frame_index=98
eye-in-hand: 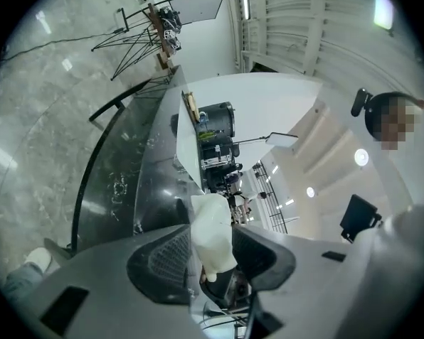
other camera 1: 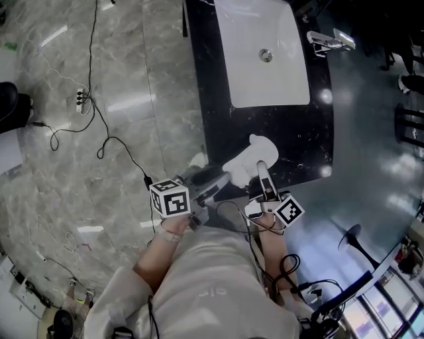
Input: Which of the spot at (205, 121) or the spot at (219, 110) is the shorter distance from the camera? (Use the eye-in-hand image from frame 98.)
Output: The spot at (205, 121).
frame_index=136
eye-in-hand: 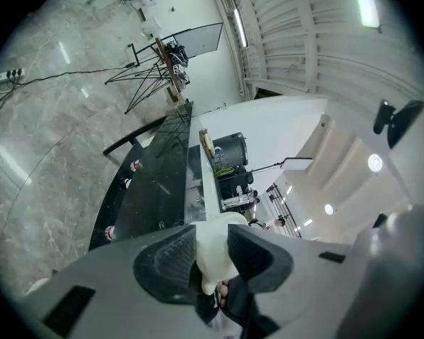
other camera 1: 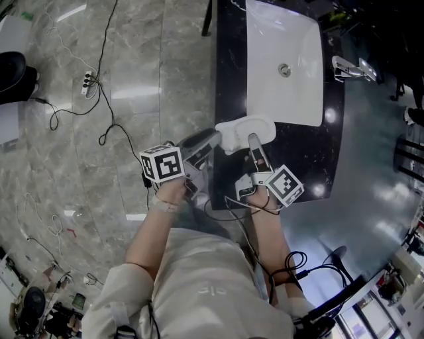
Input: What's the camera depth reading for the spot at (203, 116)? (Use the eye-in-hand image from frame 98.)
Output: 85.9 cm.
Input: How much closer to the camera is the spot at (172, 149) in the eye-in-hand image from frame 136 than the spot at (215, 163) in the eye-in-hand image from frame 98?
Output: 42.0 cm.
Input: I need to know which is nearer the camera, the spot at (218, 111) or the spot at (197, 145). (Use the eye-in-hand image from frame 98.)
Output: The spot at (197, 145).
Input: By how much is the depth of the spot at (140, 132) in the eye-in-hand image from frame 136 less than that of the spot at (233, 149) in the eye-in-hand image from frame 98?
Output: 165.2 cm.
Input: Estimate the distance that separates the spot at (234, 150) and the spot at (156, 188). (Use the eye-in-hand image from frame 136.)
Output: 163.3 cm.
